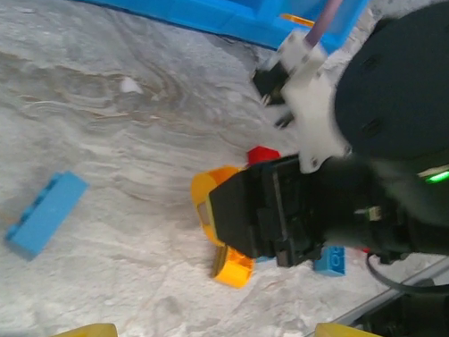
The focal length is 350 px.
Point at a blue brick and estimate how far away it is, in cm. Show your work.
Position in the image: (329, 265)
Edge pixels: (313, 261), (345, 261)
Size in the image = 345 - 313 = 32 px
Actual size ~ 4.0 cm
Distance from the camera = focal length * actual size / size in the image = 350 * 4.0 / 32 = 43.8 cm
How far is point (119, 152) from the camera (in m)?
0.316
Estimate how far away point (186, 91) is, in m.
0.378
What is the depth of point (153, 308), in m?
0.298
